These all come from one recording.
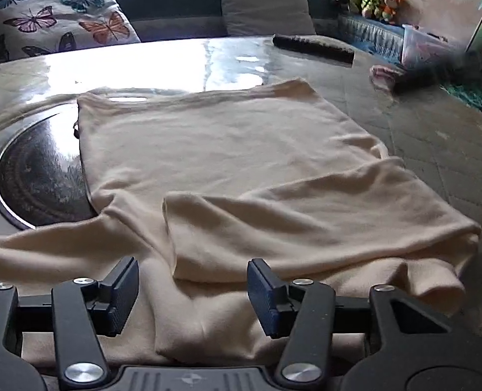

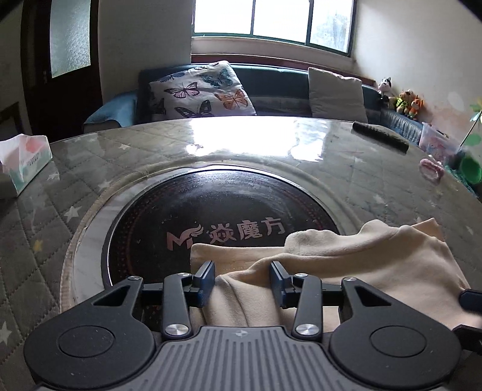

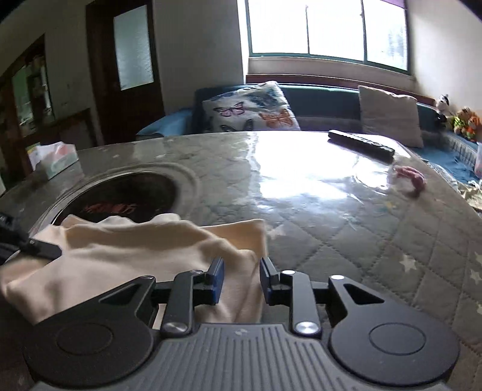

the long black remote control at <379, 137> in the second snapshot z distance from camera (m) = 0.477
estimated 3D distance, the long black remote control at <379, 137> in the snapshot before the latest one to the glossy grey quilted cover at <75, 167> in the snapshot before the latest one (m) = 0.664
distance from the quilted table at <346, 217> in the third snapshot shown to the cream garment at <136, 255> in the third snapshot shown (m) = 0.225
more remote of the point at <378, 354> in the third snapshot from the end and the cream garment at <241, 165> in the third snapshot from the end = cream garment at <241, 165> in the third snapshot from the end
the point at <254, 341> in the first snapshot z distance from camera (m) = 0.172
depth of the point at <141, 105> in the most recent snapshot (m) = 2.063
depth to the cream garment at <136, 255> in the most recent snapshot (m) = 0.168
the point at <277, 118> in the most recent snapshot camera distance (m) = 1.446
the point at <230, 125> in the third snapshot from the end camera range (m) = 0.375
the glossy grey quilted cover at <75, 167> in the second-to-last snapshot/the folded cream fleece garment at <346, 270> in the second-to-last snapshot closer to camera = folded cream fleece garment
